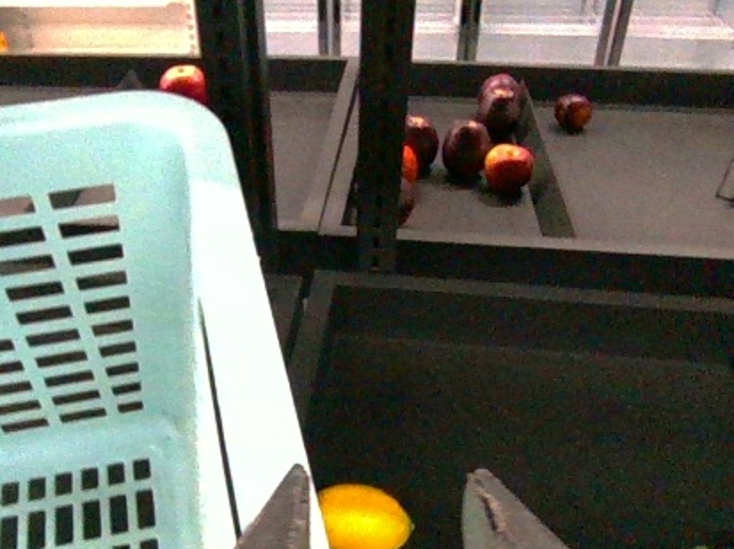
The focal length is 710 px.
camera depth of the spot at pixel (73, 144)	0.260m.
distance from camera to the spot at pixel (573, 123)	1.244m.
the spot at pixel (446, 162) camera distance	1.111m.
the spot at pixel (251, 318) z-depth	0.198m.
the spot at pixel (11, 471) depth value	0.354m.
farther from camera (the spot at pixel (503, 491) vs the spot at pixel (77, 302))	The spot at pixel (77, 302).
